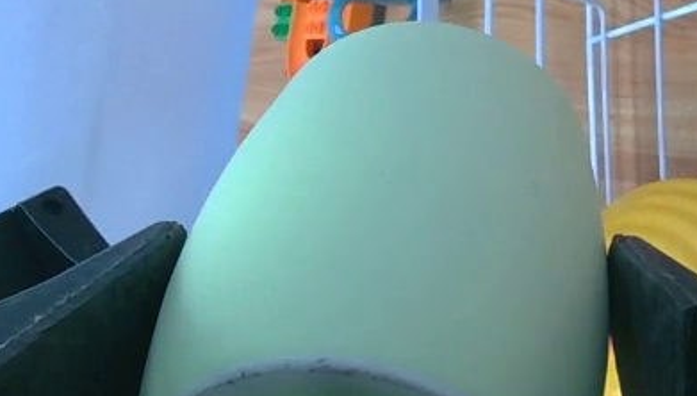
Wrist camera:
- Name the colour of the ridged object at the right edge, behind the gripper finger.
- It is yellow.
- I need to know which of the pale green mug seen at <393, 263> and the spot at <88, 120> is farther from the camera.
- The spot at <88, 120>.
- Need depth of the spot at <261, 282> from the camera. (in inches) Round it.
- 4 in.
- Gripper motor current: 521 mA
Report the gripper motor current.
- 521 mA
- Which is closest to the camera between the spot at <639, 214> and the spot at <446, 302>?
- The spot at <446, 302>.
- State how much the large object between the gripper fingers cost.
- I can't tell its price from the photo.
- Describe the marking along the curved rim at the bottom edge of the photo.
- The pale rim has small dark specks along it.
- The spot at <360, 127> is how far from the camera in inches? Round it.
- 5 in.
